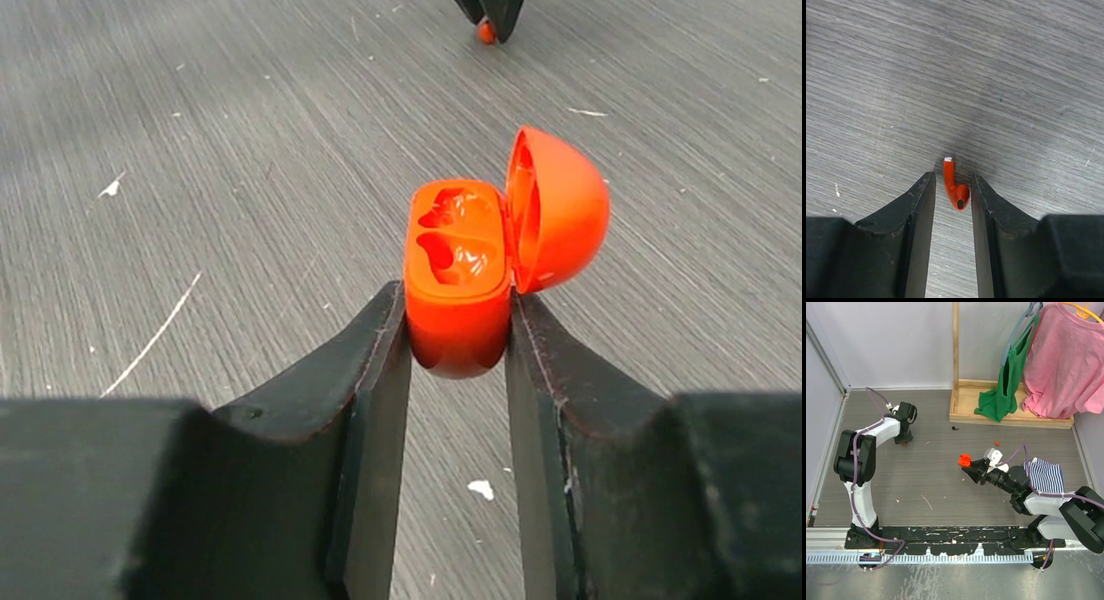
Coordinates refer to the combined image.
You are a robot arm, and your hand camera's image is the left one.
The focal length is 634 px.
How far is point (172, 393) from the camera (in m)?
0.282
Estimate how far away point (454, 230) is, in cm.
12.9
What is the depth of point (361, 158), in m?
0.380
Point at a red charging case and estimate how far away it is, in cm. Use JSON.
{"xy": [454, 295], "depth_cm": 11.2}
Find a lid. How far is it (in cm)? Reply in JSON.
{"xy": [558, 206], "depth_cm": 11.3}
